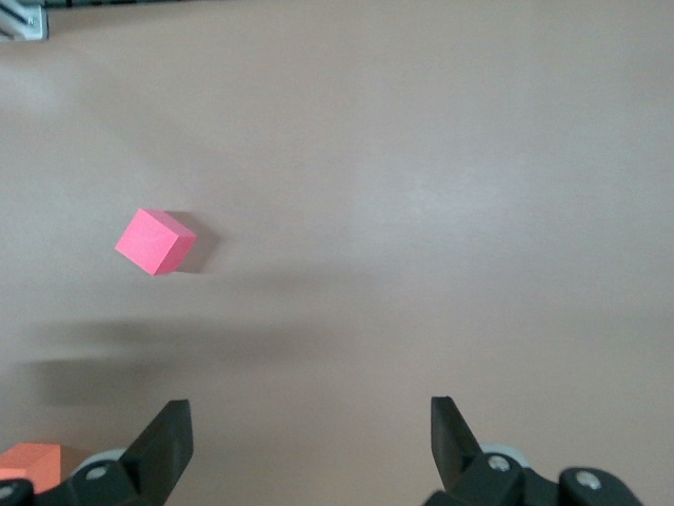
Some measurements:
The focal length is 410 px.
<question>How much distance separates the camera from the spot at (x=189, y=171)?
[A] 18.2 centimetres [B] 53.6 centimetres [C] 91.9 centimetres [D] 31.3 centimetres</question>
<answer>B</answer>
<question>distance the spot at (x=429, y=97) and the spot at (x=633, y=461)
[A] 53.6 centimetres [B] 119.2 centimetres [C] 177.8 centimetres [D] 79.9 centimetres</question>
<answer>A</answer>
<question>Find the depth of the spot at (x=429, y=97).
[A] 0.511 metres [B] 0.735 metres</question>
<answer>A</answer>
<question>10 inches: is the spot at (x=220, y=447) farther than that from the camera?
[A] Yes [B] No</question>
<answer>A</answer>
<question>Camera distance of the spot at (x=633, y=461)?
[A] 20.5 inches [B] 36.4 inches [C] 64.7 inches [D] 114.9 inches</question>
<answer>A</answer>
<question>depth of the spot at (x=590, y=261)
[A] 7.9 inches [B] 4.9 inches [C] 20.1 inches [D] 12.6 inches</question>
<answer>C</answer>
